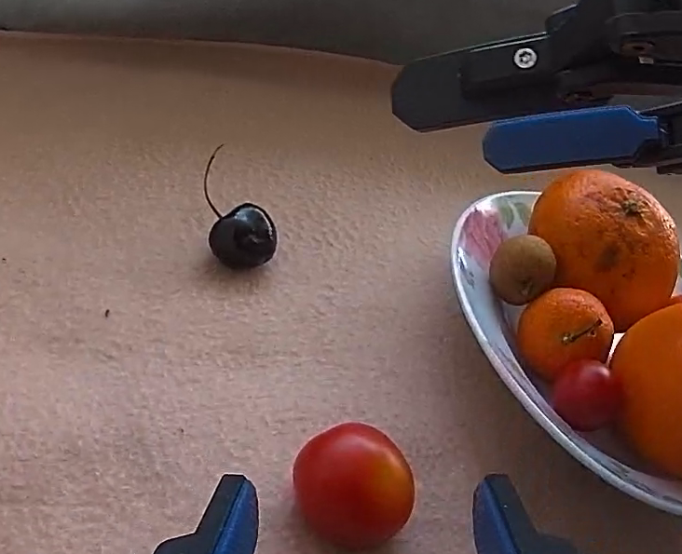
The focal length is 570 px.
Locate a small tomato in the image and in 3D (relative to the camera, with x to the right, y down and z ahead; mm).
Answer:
(586, 394), at (82, 38, 177)

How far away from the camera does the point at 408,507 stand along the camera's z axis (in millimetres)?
141

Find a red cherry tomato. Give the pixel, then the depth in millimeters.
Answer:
[354, 485], 135 millimeters

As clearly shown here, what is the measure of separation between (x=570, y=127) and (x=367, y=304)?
0.101m

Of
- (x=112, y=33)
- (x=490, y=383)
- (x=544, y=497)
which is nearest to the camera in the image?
(x=544, y=497)

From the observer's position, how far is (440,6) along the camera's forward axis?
1.089 feet

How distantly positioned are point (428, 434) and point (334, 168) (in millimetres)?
152

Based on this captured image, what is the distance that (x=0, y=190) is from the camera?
0.213 m

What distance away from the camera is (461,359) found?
214 mm

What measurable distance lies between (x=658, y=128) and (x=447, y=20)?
0.218m

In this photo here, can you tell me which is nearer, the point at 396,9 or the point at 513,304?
the point at 513,304

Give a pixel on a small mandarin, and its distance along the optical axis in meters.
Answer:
[564,333], 0.195 meters

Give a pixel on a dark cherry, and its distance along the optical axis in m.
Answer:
(243, 236), 0.208 m

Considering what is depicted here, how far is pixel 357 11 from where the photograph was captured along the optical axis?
32.4 cm

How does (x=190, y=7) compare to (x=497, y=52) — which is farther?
(x=190, y=7)

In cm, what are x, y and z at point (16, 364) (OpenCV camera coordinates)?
(-10.3, 2.5, 15.9)

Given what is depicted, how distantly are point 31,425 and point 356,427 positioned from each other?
0.311ft

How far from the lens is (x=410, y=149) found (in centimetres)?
32.3

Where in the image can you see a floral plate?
[483, 280]

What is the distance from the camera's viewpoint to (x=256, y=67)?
335mm

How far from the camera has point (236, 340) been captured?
0.629 feet

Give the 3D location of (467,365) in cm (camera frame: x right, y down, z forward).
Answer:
(4.8, 3.3, 21.2)
